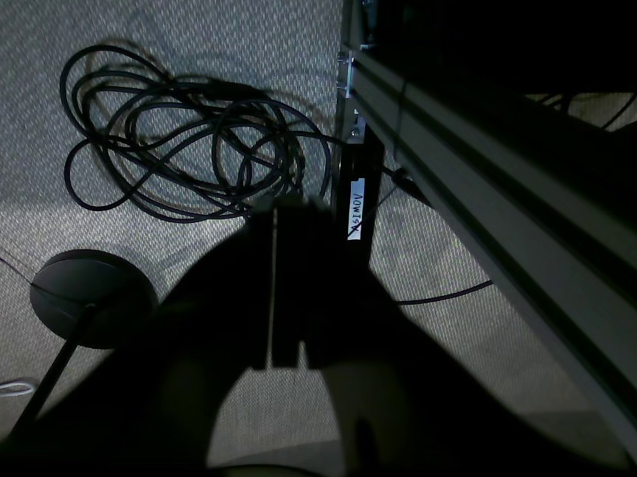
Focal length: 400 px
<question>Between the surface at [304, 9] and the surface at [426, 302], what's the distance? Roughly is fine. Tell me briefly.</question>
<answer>Roughly 730 millimeters.</answer>
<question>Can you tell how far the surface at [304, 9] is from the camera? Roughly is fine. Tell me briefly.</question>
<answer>Around 714 millimeters.</answer>
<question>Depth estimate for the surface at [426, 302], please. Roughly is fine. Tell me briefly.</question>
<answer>Estimated at 1052 millimeters.</answer>
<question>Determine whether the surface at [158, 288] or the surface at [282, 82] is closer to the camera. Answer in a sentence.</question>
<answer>It looks like the surface at [282, 82] is nearer.</answer>
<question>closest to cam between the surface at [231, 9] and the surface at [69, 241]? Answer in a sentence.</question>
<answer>The surface at [231, 9] is the nearer one.</answer>
